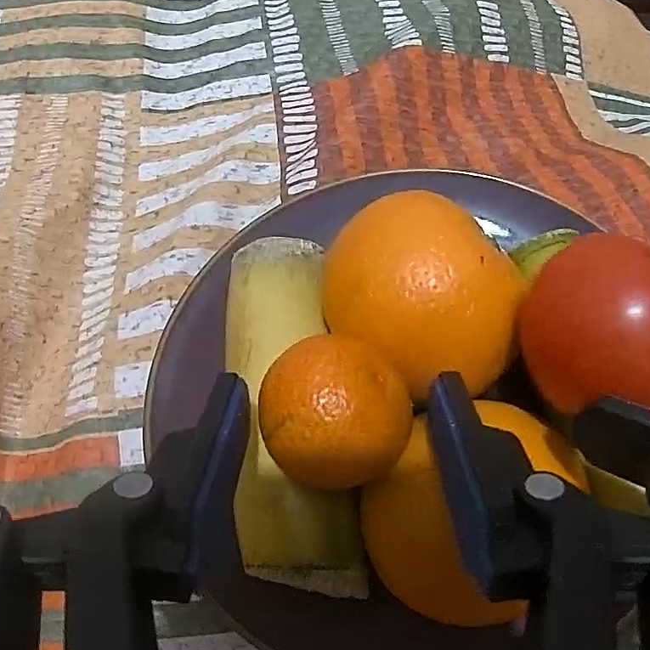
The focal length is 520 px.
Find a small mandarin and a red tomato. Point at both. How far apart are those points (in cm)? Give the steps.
Small mandarin: pixel (336, 412), depth ≈ 10.9 cm
Red tomato: pixel (611, 336), depth ≈ 10.5 cm
Offset in the image plane ≈ 6.3 cm
Depth offset = 10.9 − 10.5 = 0.4 cm
Distance = √(offset in the image plane² + depth offset²) = √(6.3² + 0.4²) = 6.3 cm
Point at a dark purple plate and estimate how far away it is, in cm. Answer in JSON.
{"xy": [204, 319], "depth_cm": 17.8}
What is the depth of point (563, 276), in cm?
11.6
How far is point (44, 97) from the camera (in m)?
0.25
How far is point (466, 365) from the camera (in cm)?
13.1
